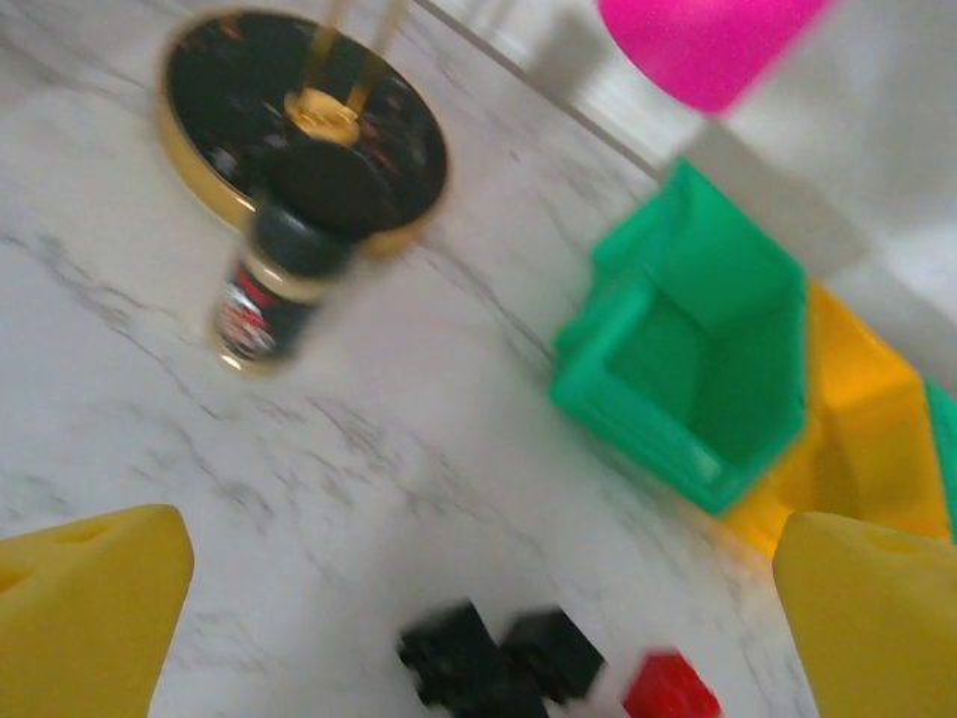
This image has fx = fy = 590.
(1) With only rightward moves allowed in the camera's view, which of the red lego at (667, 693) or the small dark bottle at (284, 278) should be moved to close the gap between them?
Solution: the small dark bottle
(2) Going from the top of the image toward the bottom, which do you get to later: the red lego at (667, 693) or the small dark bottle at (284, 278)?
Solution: the red lego
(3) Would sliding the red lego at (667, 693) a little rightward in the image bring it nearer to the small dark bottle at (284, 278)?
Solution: no
